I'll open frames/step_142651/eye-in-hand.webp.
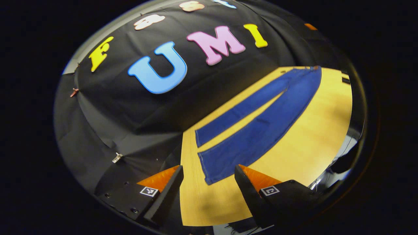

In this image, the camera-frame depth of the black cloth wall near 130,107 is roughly 508 millimetres.
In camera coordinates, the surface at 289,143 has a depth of 225 millimetres.
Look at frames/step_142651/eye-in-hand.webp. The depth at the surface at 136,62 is 436 millimetres.
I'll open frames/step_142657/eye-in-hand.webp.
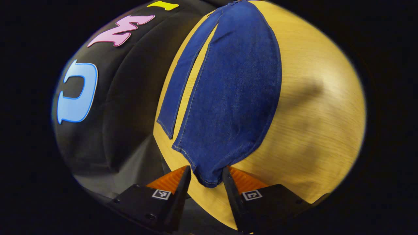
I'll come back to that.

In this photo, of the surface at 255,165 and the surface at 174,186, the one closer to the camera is the surface at 174,186.
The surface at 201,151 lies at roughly 173 millimetres from the camera.
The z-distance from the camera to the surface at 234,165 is 124 millimetres.
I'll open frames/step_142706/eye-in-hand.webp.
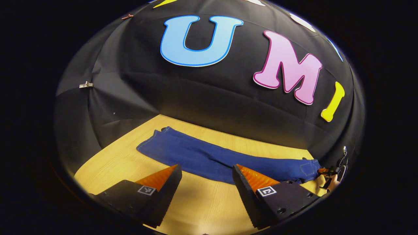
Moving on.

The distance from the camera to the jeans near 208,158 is 373 millimetres.
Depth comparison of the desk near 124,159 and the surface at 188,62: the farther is the surface at 188,62.
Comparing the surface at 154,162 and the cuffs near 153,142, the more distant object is the cuffs near 153,142.
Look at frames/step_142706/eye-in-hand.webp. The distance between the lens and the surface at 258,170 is 338 millimetres.
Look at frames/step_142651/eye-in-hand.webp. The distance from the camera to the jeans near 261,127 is 363 millimetres.
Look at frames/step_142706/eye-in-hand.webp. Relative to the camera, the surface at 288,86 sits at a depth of 313 millimetres.
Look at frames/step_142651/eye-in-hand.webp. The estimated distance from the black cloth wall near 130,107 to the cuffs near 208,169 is 583 millimetres.
